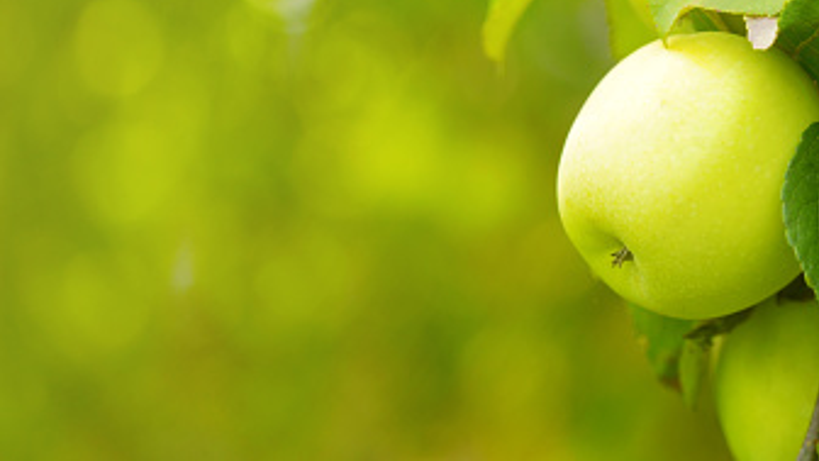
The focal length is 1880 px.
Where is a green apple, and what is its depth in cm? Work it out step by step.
Pixel: (688, 174)
Opposite edges: (652, 310), (727, 35)
Size in pixels = sqrt((727 - 652)^2 + (310 - 35)^2) = 285 px
Actual size ≈ 7.3 cm
Distance = focal length * actual size / size in pixels = 1880 * 7.3 / 285 = 48.2 cm
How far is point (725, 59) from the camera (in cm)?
48.9
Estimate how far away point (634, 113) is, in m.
0.486
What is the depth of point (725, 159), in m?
0.475
